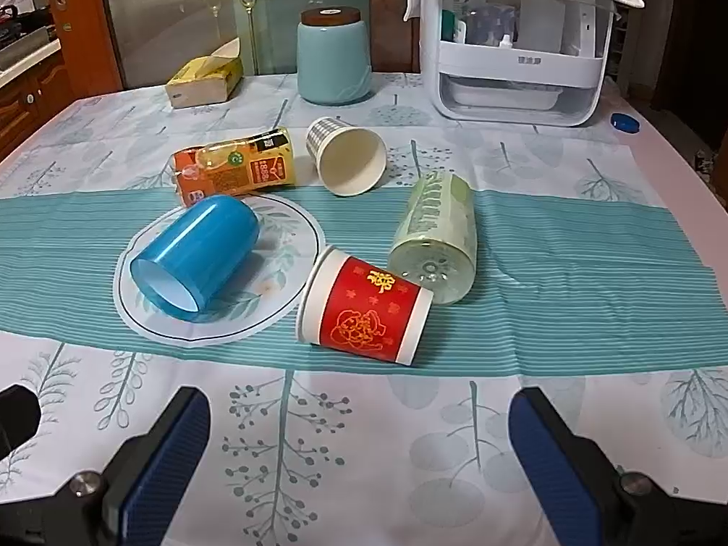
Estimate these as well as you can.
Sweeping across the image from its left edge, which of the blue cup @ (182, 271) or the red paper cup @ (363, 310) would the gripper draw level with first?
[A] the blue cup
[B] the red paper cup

A

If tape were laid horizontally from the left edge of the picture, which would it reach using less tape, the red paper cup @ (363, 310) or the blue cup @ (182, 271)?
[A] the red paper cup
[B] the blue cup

B

